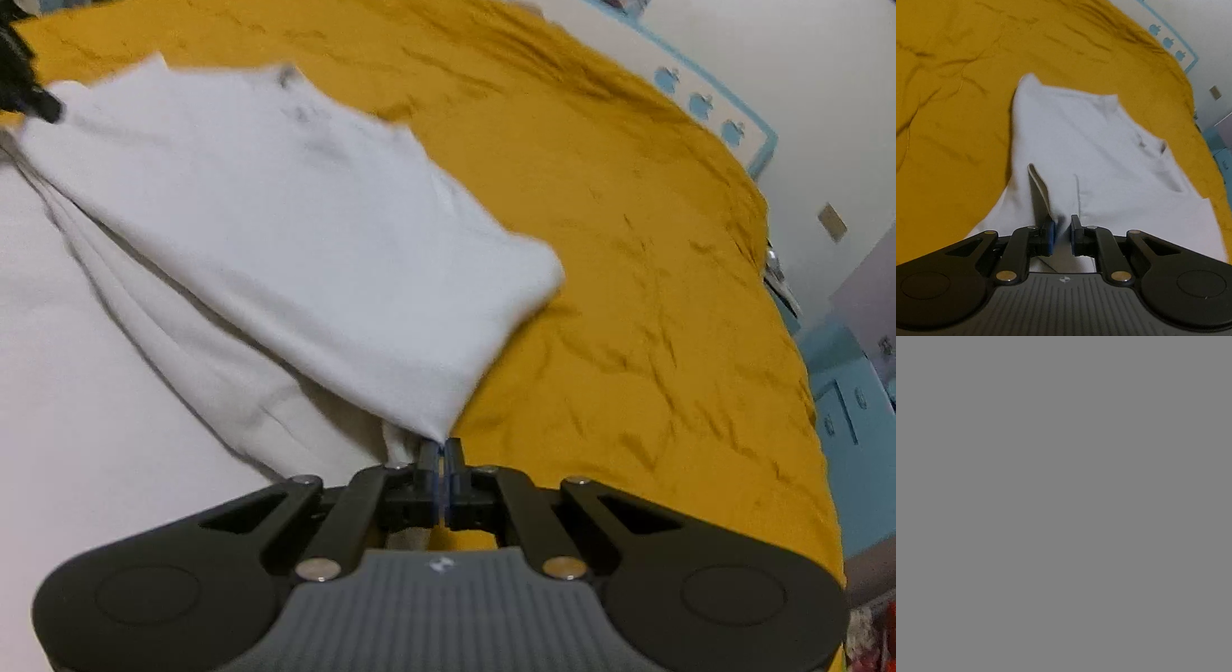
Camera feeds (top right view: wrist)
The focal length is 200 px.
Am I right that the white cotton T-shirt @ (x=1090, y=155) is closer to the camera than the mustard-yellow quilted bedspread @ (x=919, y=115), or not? no
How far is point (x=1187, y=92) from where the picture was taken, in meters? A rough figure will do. 1.35 meters
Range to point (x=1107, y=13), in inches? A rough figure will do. 42 inches
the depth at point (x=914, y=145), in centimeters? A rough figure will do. 14 centimeters
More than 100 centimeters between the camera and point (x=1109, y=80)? no
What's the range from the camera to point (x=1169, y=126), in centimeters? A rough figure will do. 61 centimeters
